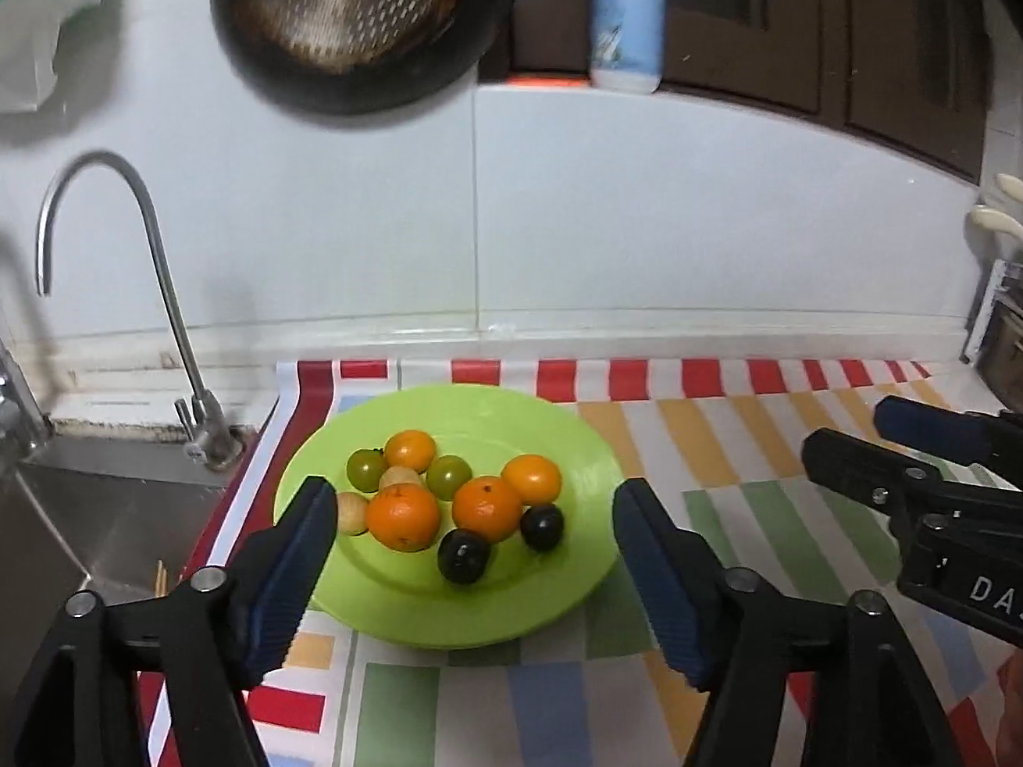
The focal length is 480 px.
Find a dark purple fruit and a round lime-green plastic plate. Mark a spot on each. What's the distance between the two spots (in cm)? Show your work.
Dark purple fruit: pixel (465, 551), depth: about 23.3 cm
Round lime-green plastic plate: pixel (395, 596), depth: about 22.6 cm
Offset in the image plane: about 4.4 cm
Depth offset = 23.3 - 22.6 = 0.7 cm
Distance = sqrt(offset in the image plane^2 + depth offset^2) = sqrt(4.4^2 + 0.7^2) = 4.5 cm
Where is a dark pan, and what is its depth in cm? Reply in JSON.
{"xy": [430, 64], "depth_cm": 27.4}
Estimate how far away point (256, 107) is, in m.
0.303
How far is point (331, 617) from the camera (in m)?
0.223
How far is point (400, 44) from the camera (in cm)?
25.6
